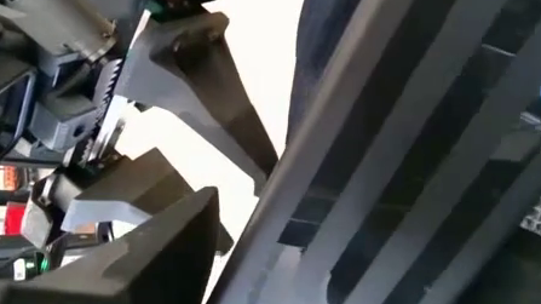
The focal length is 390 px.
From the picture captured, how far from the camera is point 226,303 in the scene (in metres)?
0.079

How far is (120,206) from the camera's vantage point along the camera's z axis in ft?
0.617

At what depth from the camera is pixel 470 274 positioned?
6.9cm

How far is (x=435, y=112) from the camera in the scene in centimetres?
6.0

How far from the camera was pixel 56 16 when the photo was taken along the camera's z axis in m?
0.155

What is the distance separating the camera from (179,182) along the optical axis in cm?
21.0

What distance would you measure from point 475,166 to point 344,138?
2.1cm

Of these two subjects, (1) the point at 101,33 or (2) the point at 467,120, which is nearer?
(2) the point at 467,120

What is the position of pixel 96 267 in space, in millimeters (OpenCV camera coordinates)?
(-28, 18, 64)

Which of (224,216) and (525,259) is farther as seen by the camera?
(224,216)

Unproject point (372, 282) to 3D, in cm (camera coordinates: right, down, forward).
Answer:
(1.9, 2.4, 7.2)

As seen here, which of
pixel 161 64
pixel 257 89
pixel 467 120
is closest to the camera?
pixel 467 120

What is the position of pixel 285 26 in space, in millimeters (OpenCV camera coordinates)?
(8, -72, 221)

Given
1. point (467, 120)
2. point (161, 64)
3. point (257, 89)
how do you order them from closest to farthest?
1. point (467, 120)
2. point (161, 64)
3. point (257, 89)

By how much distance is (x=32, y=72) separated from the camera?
14.5 centimetres

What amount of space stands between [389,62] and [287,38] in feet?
0.551

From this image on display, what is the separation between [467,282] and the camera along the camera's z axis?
69 millimetres

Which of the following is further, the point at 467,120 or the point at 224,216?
the point at 224,216

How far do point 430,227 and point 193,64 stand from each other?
0.405 feet

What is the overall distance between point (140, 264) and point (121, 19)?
0.111 metres

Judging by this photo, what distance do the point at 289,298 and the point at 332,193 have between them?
0.94 inches

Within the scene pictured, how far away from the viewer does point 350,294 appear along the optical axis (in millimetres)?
74

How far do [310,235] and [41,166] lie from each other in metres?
0.157
